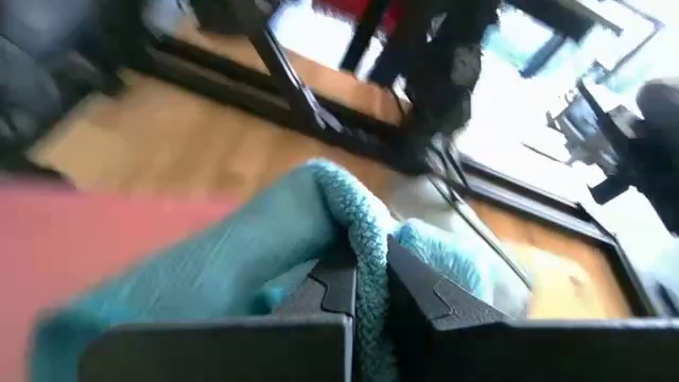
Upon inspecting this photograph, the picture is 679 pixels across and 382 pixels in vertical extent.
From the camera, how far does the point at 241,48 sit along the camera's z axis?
47.6 cm

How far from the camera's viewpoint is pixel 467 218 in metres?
0.42

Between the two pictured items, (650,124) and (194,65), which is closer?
(194,65)

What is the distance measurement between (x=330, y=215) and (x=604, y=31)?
88.7 centimetres

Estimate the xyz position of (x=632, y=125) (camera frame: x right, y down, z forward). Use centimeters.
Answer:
(90.3, -20.2, 104.7)

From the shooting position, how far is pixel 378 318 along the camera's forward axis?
78 millimetres

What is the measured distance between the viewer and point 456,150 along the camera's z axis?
51.2cm

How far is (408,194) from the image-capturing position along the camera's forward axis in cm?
41.5

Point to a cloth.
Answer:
[212, 277]

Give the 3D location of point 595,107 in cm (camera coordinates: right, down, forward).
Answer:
(84.5, -27.6, 112.2)

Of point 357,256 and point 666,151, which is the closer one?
point 357,256

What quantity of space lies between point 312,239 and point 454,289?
0.137 ft

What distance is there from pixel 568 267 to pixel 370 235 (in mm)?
508

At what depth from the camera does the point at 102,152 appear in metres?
0.32

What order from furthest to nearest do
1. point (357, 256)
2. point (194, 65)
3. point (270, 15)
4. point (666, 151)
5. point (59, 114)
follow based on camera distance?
point (666, 151), point (194, 65), point (59, 114), point (270, 15), point (357, 256)

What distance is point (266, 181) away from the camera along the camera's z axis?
14.60 inches

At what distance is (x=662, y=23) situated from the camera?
1546 mm

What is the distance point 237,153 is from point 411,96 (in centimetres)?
20.5
